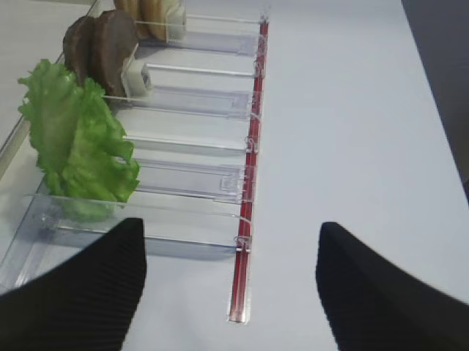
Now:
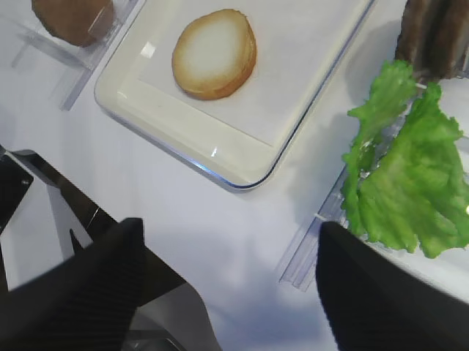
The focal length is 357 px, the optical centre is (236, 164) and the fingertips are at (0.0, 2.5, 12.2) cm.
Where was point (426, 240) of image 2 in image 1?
[117, 191]
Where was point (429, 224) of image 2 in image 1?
[112, 171]
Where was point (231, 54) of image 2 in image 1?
out of view
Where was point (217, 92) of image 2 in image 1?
out of view
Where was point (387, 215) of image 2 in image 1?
[87, 187]
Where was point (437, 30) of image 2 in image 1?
[90, 57]
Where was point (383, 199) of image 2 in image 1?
[80, 173]
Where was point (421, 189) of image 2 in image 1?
[97, 144]
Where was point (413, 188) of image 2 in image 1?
[93, 147]
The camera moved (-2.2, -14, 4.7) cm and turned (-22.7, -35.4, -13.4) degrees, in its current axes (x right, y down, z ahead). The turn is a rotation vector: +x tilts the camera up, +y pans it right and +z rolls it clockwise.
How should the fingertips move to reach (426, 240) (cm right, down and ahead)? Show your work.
Match in image 1: (117, 191)
Lens distortion: small
Without the rotation = (117, 191) rotated by (22.7, 35.4, 13.4) degrees = (361, 39)
Parallax in y = 39 - 240 = -201 px
Pixels from centre = 39 - 164 = -125 px
Depth = (focal length · move down - pixels from centre · move ahead) / parallax = (357 · (-14) - (-125) · 4.7) / (-201) = (-4998 - (-587.5)) / (-201) = -4410.5 / (-201) = 21.9 cm
Right of the camera ≈ 11.5 cm
Down from the camera ≈ 4.7 cm
From the fingertips = (right, down, depth) - fingertips = (11.5, 4.7, 21.9) - (0.0, 2.5, 12.2) = (11.5, 2.2, 9.7) cm
Is that point where the fingertips would close? no
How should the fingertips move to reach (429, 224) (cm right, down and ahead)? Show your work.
Match in image 1: (112, 171)
Lens distortion: small
Without the rotation = (112, 171) rotated by (22.7, 35.4, 13.4) degrees = (361, 16)
Parallax in y = 16 - 224 = -208 px
Pixels from centre = 16 - 164 = -148 px
Depth = (focal length · move down - pixels from centre · move ahead) / parallax = (357 · (-14) - (-148) · 4.7) / (-208) = (-4998 - (-695.6)) / (-208) = -4302.4 / (-208) = 20.7 cm
Right of the camera = (x - centre x) · depth / focal length = (429 - 236) · 20.7 / 357 = 11.2 cm
Down from the camera = (y - centre y) · depth / focal length = (224 - 164) · 20.7 / 357 = 3.5 cm
From the fingertips = (right, down, depth) - fingertips = (11.2, 3.5, 20.7) - (0.0, 2.5, 12.2) = (11.2, 1.0, 8.5) cm
Is that point where the fingertips would close? no
